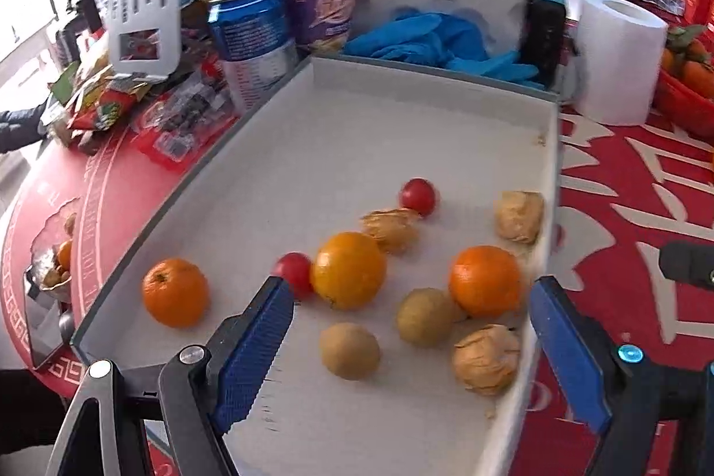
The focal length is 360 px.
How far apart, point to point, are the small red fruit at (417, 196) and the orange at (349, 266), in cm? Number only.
6.1
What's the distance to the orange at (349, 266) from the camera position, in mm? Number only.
152
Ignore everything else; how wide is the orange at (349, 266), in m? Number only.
0.032
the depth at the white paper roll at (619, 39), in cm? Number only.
22.1
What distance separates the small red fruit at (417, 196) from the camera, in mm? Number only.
196
